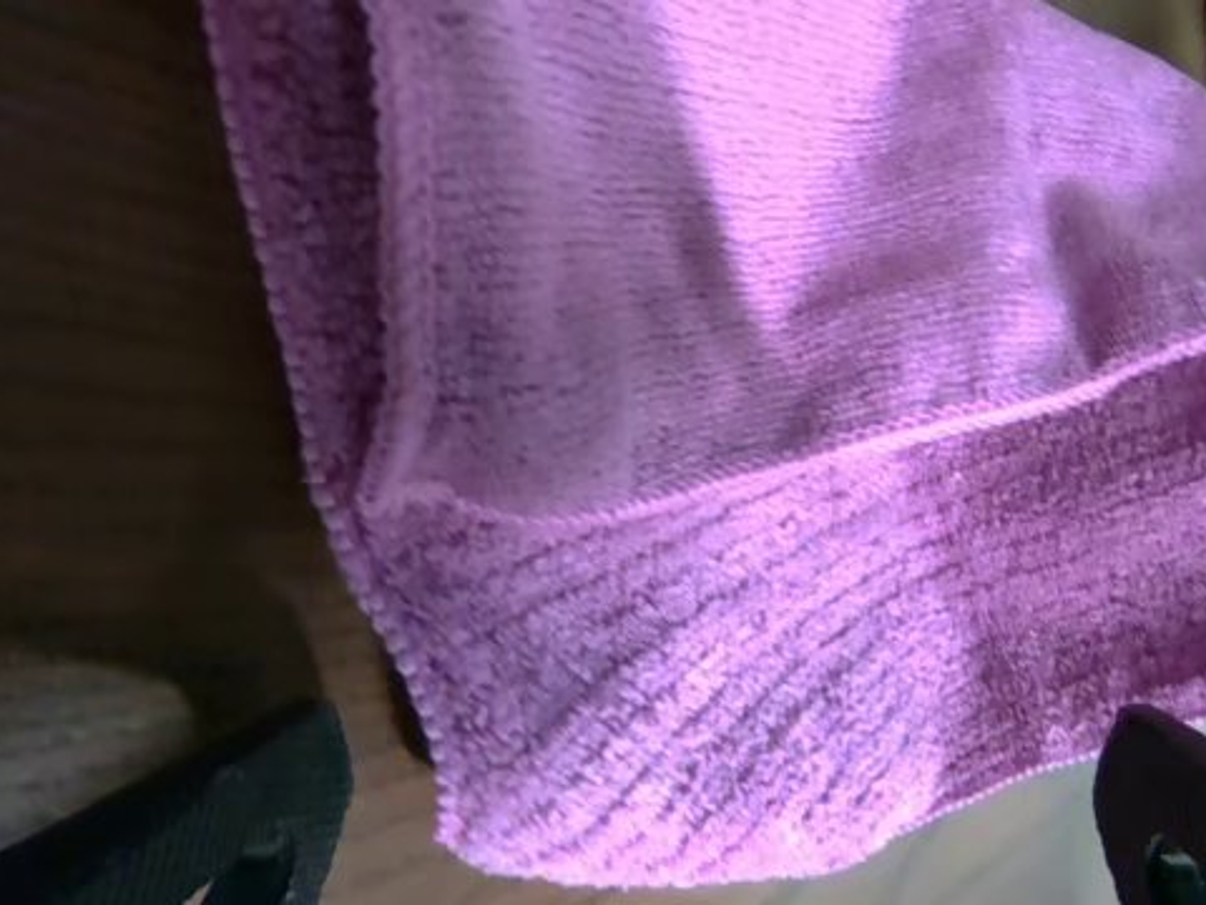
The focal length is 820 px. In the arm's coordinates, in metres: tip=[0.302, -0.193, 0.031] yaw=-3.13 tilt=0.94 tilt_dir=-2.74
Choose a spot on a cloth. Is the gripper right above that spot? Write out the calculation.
Cloth: at (868, 380)
Going straight down, the gripper lands at: (543, 677)
Error right in the image ≈ 0.063 m
Error up in the image ≈ 0.039 m
Image right, in the arm's axes = (cos(yaw), sin(yaw)) = (cos(-3.13), sin(-3.13)) = (-1.000, -0.012)
Image up, in the arm's axes = (-sin(yaw), cos(yaw)) = (0.012, -1.000)
Move = error right × image right + error up × image up = 0.063 × (-1.000, -0.012) + 0.039 × (0.012, -1.000) = (-0.063, -0.040) m
Target = tip + move = (0.302, -0.193) + (-0.063, -0.040) = (0.239, -0.233) m
Distance to move = √((-0.063)² + (-0.040)²) = 0.075 m
Lined up (within 0.02 m)? 0.075 ≥ 0.02, so no
